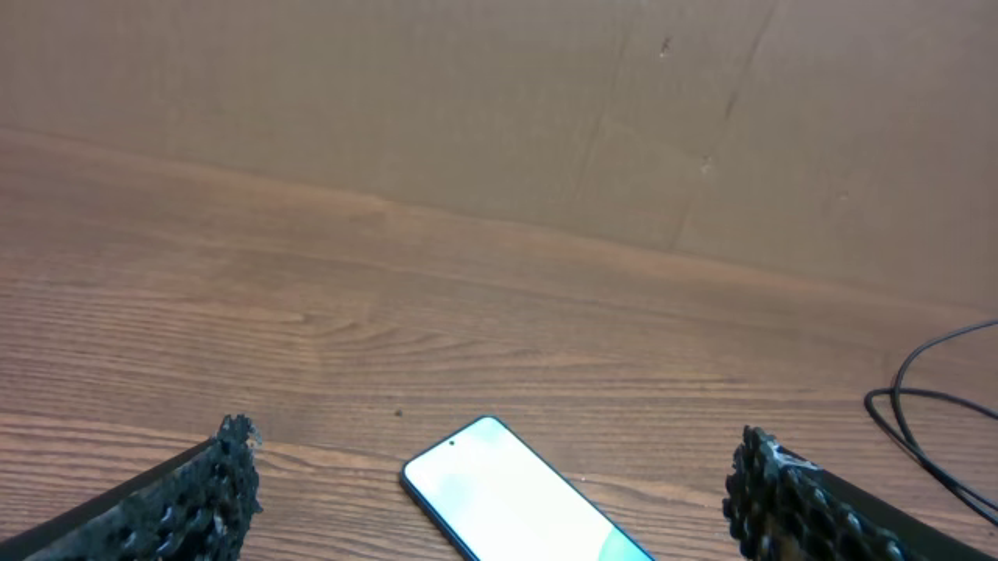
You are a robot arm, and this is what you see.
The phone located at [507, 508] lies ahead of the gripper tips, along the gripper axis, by 12.0 cm.
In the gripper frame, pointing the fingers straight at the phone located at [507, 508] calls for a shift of 0.5 cm right and 15.8 cm down.
